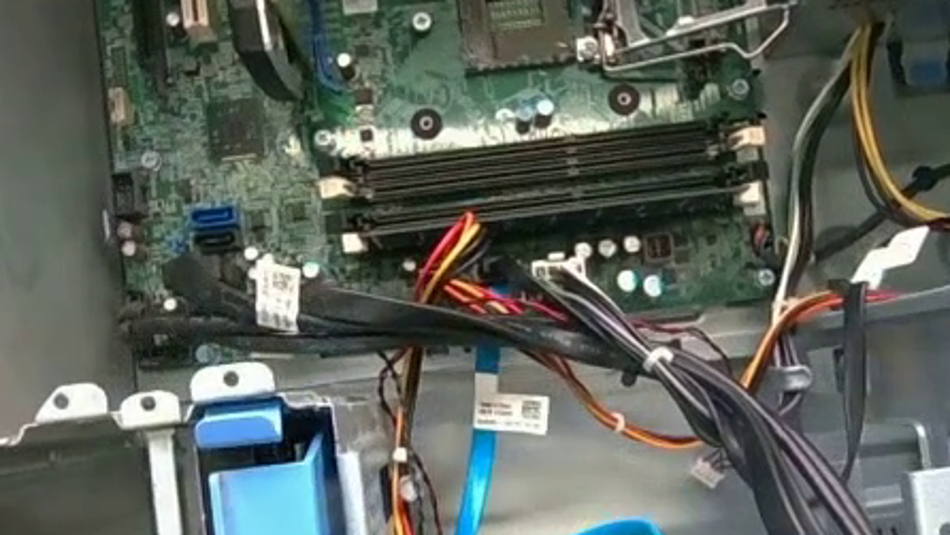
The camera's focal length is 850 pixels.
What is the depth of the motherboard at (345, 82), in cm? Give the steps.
True size: about 24.6 cm
Edges: (105, 82), (757, 82)
Apparent size = 757 - 105 = 652 px
Depth = focal length * true size / apparent size = 850 * 24.6 / 652 = 32.1 cm
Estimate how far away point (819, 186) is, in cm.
32.5
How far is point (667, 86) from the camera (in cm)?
31.9
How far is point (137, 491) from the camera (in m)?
0.317
